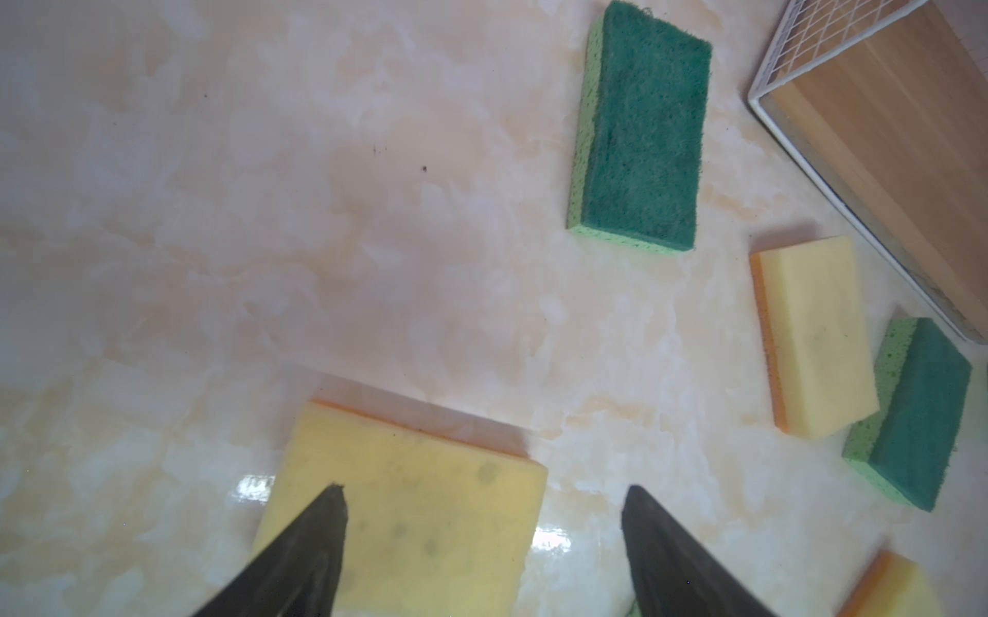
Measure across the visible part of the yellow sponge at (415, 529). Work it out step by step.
Real size ≈ 11.5 cm
Opposite edges: (272, 490), (524, 559)
Apparent size = √((524 − 272)² + (559 − 490)²) = 261 px
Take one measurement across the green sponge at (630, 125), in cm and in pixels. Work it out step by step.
Real size ≈ 7.1 cm
Opposite edges: (579, 120), (701, 134)
Apparent size = √((701 − 579)² + (134 − 120)²) = 123 px
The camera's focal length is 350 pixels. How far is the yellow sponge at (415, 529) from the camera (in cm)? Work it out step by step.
Depth = focal length × real size / apparent size = 350 × 11.5 / 261 = 15.4 cm
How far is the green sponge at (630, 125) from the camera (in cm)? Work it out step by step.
Depth = focal length × real size / apparent size = 350 × 7.1 / 123 = 20.2 cm
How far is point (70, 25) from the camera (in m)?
0.136
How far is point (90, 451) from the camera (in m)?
0.134
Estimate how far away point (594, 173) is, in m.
0.177
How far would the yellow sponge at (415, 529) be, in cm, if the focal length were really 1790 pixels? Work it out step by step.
Depth = focal length × real size / apparent size = 1790 × 11.5 / 261 = 78.9 cm
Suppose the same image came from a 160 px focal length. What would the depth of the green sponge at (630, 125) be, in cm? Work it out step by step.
Depth = focal length × real size / apparent size = 160 × 7.1 / 123 = 9.2 cm
